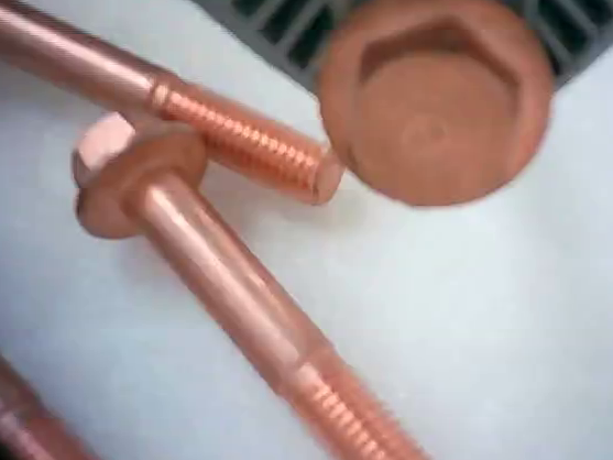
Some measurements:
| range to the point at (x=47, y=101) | 14cm |
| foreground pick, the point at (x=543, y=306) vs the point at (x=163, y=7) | The point at (x=163, y=7) |
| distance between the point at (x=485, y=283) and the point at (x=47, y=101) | 15cm |
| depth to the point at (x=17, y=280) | 18cm |
